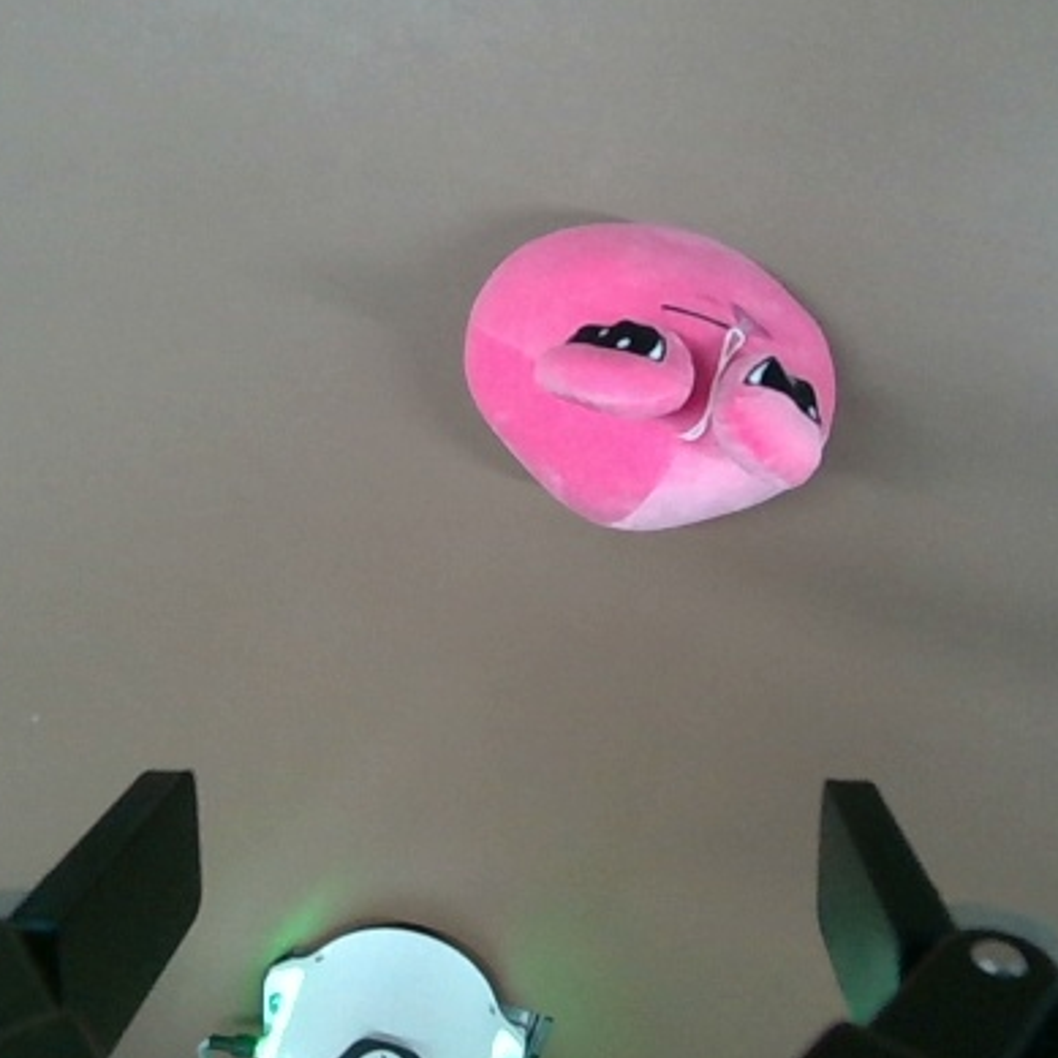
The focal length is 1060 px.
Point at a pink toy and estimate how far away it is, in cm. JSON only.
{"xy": [651, 373], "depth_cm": 41.2}
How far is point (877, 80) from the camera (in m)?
0.54
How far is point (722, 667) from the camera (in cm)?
63.9
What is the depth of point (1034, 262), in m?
0.56
